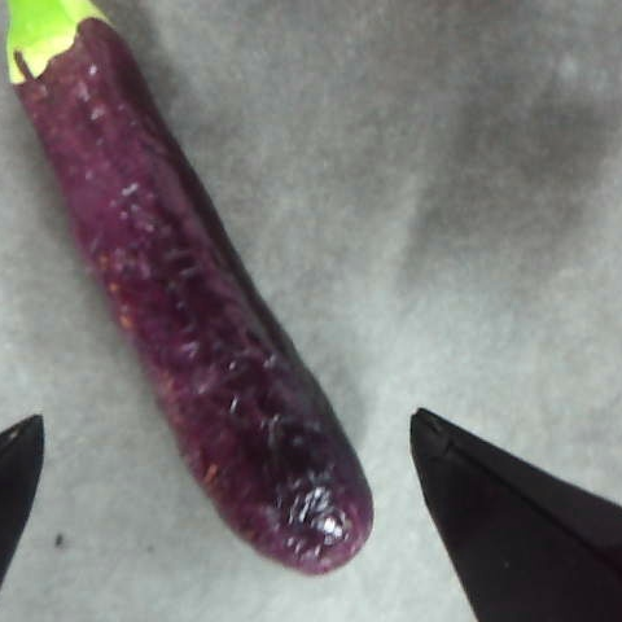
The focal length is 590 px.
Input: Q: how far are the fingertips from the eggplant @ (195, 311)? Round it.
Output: roughly 3 cm
